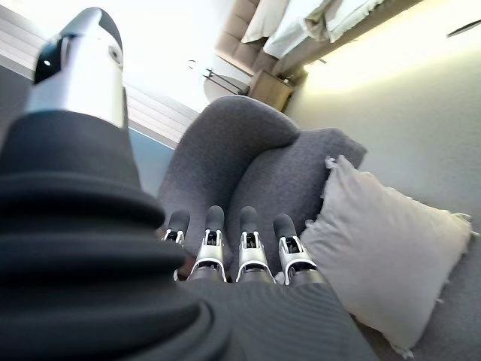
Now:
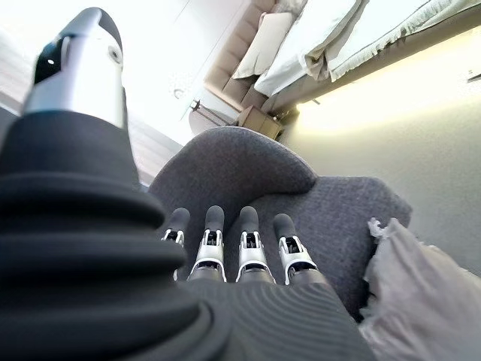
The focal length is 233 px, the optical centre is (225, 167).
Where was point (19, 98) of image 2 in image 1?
hidden
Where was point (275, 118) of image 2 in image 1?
[286, 80]
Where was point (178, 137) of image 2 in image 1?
[194, 105]
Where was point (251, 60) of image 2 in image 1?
[258, 23]
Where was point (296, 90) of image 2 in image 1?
[301, 52]
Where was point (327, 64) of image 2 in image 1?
[326, 25]
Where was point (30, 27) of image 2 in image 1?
[57, 14]
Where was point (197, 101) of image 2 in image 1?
[209, 70]
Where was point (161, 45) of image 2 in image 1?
[173, 17]
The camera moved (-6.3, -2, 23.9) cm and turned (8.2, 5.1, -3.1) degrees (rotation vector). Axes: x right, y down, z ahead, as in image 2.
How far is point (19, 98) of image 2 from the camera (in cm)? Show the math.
Same point in image 1: hidden, so can't triangulate
Depth ≈ 166.3 cm
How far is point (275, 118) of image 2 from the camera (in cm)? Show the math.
Same point in image 1: (286, 80)
Lens distortion: small
Corrected for the turn = (286, 80) rotated by (-8.2, -5.1, 3.1) degrees = (266, 120)
Parallax in x = 266 − 275 = -9 px, too small to triangulate
Depth ≈ 217.5 cm
